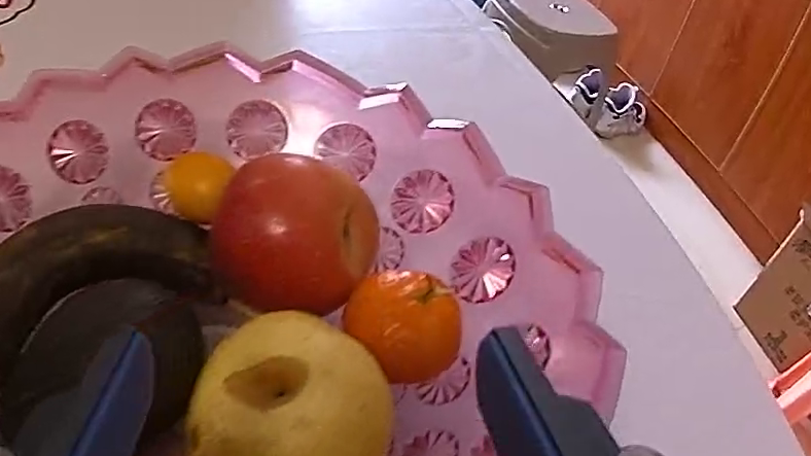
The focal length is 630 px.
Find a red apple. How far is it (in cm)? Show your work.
Location: (296, 233)
Endpoints: (209, 229), (379, 238)
Size in the image = √((379 − 209)² + (238 − 229)²) = 170 px
Physical size ≈ 6.7 cm
Distance = focal length × physical size ÷ size in the image = 630 × 6.7 ÷ 170 = 24.8 cm
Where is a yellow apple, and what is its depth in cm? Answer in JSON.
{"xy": [291, 418], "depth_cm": 17.2}
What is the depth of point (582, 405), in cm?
9.0
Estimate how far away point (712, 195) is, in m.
1.546
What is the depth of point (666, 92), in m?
1.674
